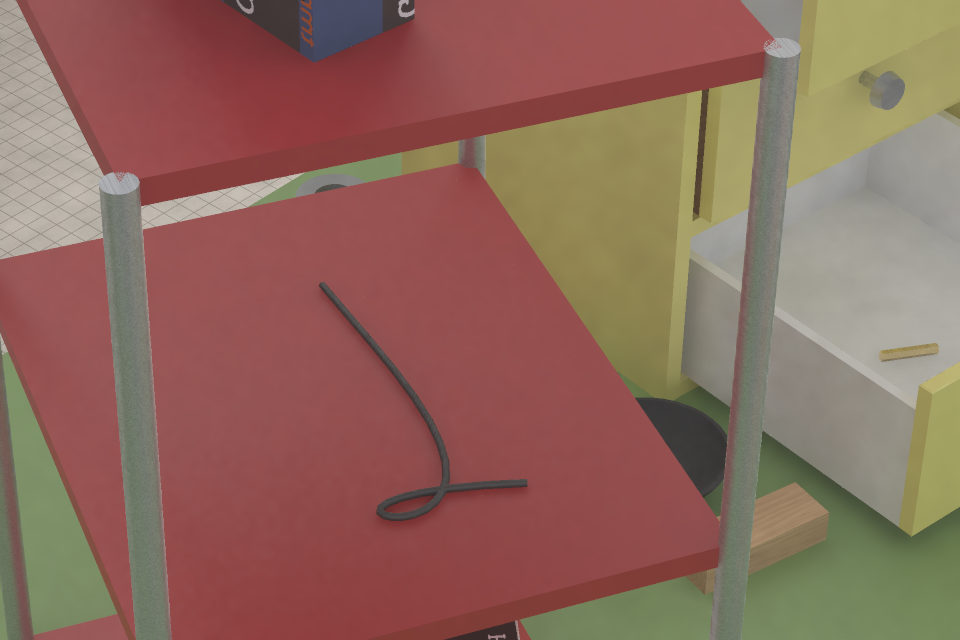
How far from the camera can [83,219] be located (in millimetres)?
3430

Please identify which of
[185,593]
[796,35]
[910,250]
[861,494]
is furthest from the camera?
[910,250]

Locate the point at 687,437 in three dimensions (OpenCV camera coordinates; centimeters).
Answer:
(14.5, 8.2, 196.6)

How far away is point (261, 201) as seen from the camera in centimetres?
220.5

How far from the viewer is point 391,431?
1.500 m

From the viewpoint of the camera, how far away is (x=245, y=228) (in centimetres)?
164.4

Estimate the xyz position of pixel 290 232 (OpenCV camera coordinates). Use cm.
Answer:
(-11.1, -5.1, 164.2)

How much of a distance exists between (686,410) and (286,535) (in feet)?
1.936

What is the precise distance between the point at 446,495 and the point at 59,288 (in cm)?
28.2

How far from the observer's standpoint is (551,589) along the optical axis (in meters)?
1.405

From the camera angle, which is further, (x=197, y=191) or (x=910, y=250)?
(x=910, y=250)

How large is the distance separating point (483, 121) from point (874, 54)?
0.658m

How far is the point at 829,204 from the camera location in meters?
2.185

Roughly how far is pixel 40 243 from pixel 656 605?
1695mm

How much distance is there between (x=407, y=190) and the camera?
5.504ft

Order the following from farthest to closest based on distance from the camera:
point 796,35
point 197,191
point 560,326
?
1. point 796,35
2. point 560,326
3. point 197,191

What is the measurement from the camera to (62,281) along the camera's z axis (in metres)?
1.601

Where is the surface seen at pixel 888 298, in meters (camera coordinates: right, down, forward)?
(0.304, -0.016, 2.090)

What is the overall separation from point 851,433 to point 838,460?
0.031 metres

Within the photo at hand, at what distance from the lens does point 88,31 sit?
1.253 m

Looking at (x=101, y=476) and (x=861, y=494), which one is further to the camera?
(x=861, y=494)

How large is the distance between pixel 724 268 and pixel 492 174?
194 mm
